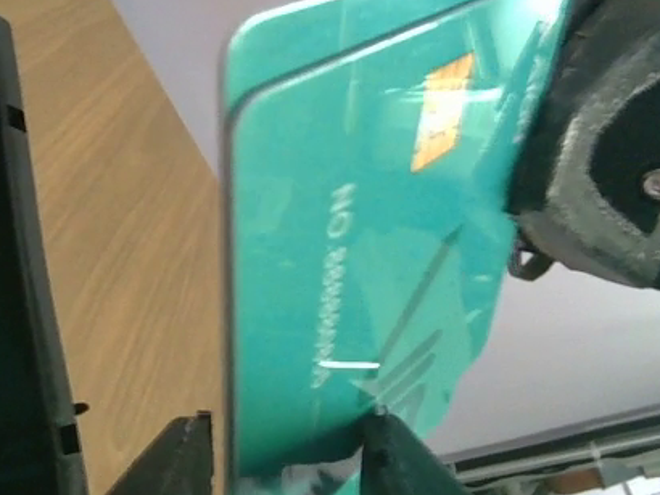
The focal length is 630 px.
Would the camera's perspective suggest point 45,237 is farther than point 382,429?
Yes

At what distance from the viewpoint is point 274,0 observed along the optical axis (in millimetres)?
473

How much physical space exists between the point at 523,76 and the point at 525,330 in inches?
24.62

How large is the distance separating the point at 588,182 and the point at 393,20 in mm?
56

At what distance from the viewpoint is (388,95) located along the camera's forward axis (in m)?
0.06

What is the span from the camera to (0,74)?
0.553 ft

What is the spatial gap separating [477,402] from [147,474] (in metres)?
0.70

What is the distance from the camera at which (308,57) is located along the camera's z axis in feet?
0.16

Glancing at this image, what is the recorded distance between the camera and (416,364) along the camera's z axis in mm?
91

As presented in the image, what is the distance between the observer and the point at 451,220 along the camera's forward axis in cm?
7.9

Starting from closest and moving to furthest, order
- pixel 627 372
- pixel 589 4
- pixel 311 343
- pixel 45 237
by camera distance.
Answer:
pixel 311 343 < pixel 589 4 < pixel 45 237 < pixel 627 372

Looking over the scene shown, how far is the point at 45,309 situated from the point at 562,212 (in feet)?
0.42

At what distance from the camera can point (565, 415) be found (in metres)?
0.74

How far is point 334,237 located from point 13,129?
14.1 centimetres

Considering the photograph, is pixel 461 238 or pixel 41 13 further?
pixel 41 13

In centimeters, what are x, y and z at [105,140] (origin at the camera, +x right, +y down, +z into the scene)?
(-13.2, -6.3, 35.9)

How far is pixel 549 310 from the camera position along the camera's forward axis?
650 mm

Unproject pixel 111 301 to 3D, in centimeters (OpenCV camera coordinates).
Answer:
(-11.2, 2.8, 31.8)

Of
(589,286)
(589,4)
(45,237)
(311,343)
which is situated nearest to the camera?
(311,343)

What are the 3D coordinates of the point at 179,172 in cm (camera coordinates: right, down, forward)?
(-10.7, -5.3, 44.1)

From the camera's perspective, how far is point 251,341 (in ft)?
0.20

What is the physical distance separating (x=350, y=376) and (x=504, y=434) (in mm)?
745

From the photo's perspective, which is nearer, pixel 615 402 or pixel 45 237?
pixel 45 237
